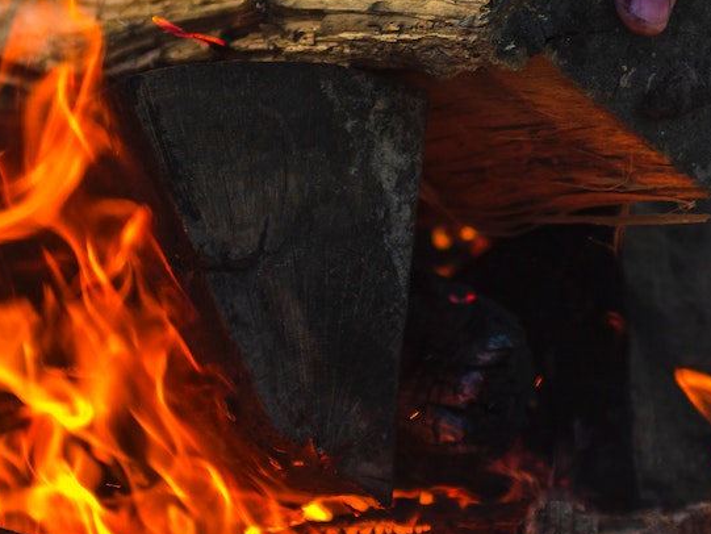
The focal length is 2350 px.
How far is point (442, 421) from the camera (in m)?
0.860
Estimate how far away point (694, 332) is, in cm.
97.1
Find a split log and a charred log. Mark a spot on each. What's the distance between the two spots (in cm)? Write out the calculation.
Split log: at (485, 30), depth ≈ 78.6 cm
Charred log: at (298, 234), depth ≈ 82.0 cm
Difference in the image plane ≈ 9.5 cm
Depth difference = 82.0 − 78.6 = 3.4 cm
Distance = √(difference in the image plane² + depth difference²) = √(9.5² + 3.4²) = 10.1 cm
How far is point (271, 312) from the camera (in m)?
0.815
